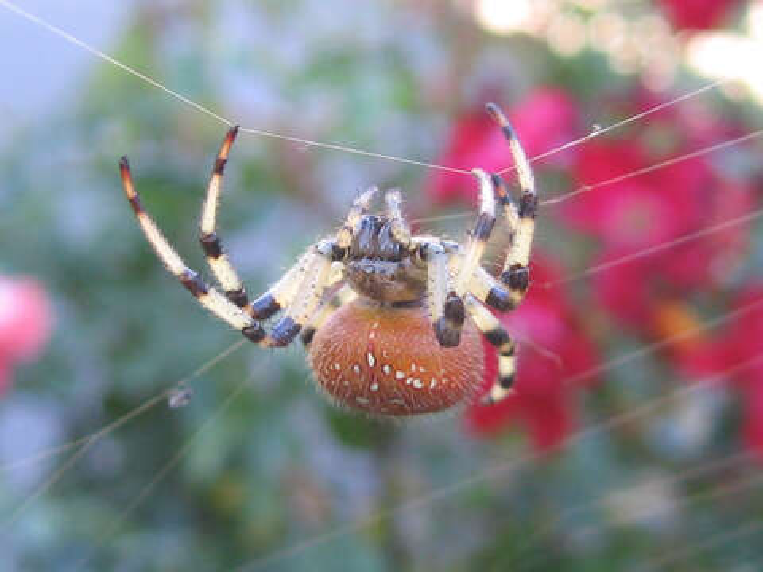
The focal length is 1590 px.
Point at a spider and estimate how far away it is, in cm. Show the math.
Position in the image: (380, 294)
Opposite edges: (161, 259), (514, 307)
Size in the image = sqrt((514 - 161)^2 + (307 - 259)^2) = 356 px
Physical size ≈ 2.7 cm
Depth = focal length * physical size / size in the image = 1590 * 2.7 / 356 = 12.1 cm
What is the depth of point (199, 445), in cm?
15.4
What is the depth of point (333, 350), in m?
0.118
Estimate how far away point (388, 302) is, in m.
0.122
